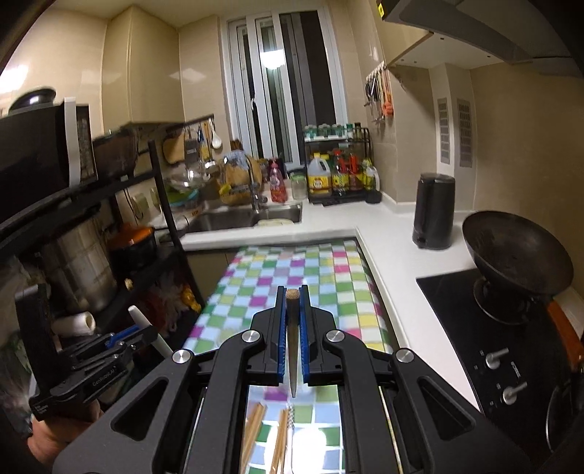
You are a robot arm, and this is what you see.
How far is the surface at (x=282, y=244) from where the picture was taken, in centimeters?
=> 94.0 centimeters.
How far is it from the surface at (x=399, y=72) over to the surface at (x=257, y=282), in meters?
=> 1.046 meters.
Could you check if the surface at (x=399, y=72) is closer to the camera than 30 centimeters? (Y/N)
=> N.
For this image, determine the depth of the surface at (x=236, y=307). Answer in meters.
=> 0.616 meters.
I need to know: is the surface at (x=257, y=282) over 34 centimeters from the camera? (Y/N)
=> Y.
